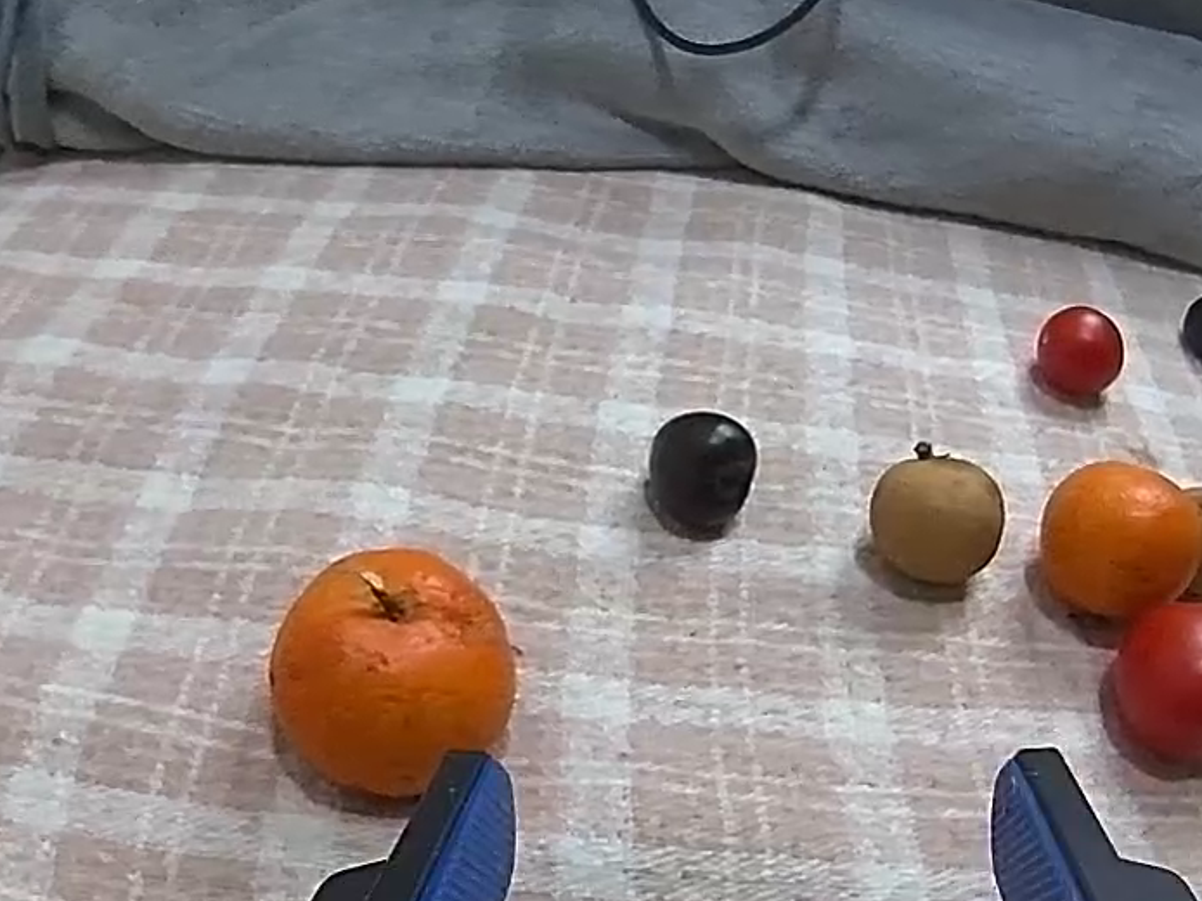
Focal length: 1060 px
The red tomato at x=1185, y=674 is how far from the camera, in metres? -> 0.193 m.
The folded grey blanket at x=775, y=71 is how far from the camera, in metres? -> 0.322 m.
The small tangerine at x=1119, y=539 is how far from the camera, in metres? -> 0.214 m.
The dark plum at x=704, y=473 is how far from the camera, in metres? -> 0.219 m.
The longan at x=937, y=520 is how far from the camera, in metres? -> 0.214 m.
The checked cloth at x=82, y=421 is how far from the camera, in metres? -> 0.208 m.
